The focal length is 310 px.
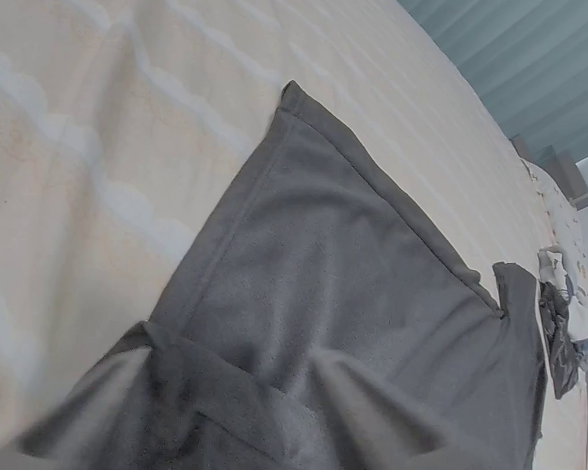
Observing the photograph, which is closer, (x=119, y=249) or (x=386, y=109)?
(x=119, y=249)

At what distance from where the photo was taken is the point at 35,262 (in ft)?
0.284

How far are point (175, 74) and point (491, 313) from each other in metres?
0.398

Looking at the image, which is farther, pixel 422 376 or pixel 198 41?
pixel 422 376

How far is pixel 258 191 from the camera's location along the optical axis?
16.4cm

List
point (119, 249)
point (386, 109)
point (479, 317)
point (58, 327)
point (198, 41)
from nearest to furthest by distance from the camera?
point (58, 327) → point (119, 249) → point (198, 41) → point (479, 317) → point (386, 109)

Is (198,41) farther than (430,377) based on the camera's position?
No

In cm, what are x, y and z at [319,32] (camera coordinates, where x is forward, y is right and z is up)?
(31.9, 4.0, 23.7)

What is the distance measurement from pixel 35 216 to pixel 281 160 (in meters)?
0.134

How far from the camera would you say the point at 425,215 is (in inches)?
11.21

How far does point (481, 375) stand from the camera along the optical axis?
27.7 centimetres

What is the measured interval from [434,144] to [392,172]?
18.0cm

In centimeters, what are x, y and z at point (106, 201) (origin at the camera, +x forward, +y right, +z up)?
(11.4, -8.0, 1.3)

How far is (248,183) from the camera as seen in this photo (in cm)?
16.4

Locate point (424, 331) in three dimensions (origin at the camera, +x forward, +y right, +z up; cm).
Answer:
(22.2, 9.8, -7.2)

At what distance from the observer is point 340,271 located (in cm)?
18.2

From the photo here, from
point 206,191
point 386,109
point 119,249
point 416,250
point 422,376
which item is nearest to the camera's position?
point 119,249

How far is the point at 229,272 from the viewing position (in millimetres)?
139

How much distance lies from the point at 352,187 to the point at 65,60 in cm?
19.7

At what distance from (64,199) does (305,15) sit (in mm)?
354

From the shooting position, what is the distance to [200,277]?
13.0 cm

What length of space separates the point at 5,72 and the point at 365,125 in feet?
0.957

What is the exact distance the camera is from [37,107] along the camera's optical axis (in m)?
0.099
